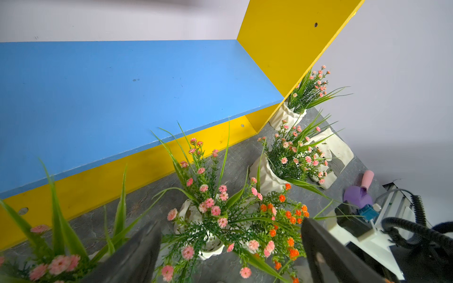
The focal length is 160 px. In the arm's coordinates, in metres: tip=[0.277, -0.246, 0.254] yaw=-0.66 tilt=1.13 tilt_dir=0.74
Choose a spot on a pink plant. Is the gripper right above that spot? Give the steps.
Pink plant: pixel (187, 251)
Going straight down, the gripper lands at: (198, 243)
Error right in the image ≈ -0.011 m
Error up in the image ≈ -0.006 m
Image right, in the arm's axes = (cos(yaw), sin(yaw)) = (cos(-0.66), sin(-0.66)) = (0.790, -0.613)
Image up, in the arm's axes = (-sin(yaw), cos(yaw)) = (0.613, 0.790)
Move = error right × image right + error up × image up = -0.011 × (0.790, -0.613) + (-0.006) × (0.613, 0.790) = (-0.012, 0.002) m
New position = tip + move = (0.277, -0.246) + (-0.012, 0.002) = (0.265, -0.244) m
Length of the move = √((-0.012)² + 0.002²) = 0.012 m
Lined up (within 0.02 m)? 0.012 < 0.02, so yes
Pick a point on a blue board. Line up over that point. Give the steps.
Blue board: pixel (87, 95)
Going straight down, the gripper lands at: (198, 243)
Error right in the image ≈ -0.165 m
Error up in the image ≈ 0.152 m
Image right, in the arm's axes = (cos(yaw), sin(yaw)) = (cos(-0.66), sin(-0.66)) = (0.790, -0.613)
Image up, in the arm's axes = (-sin(yaw), cos(yaw)) = (0.613, 0.790)
Move = error right × image right + error up × image up = -0.165 × (0.790, -0.613) + 0.152 × (0.613, 0.790) = (-0.037, 0.221) m
New position = tip + move = (0.277, -0.246) + (-0.037, 0.221) = (0.240, -0.025) m
Length of the move = √((-0.037)² + 0.221²) = 0.224 m
Lined up before the move (within 0.02 m)? 0.224 ≥ 0.02, so no
